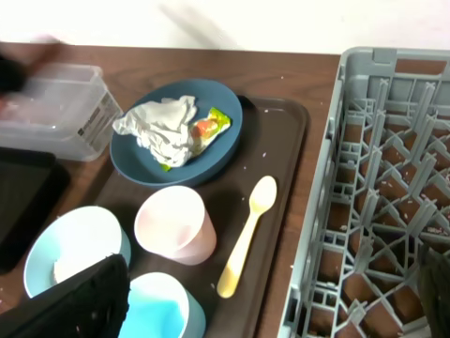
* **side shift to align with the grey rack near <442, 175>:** 21.8 centimeters right
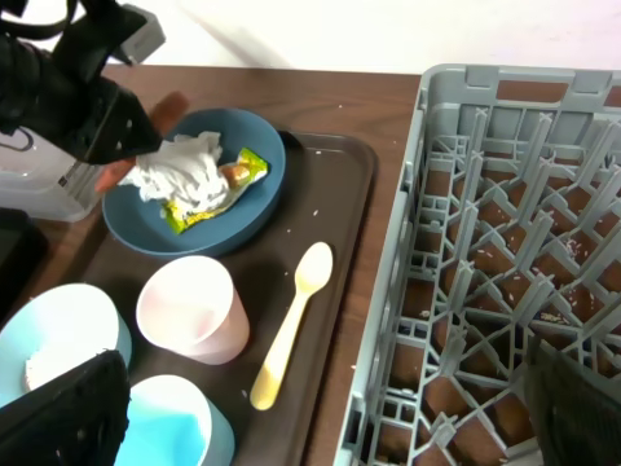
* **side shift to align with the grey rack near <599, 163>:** 27.0 centimeters right
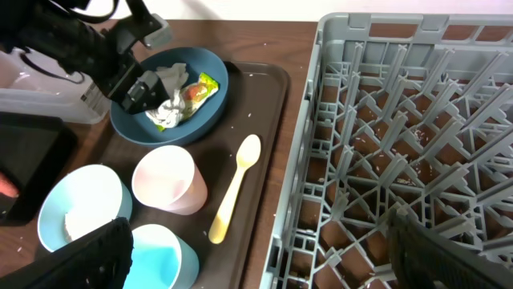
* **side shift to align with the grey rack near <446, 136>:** 21.9 centimeters right
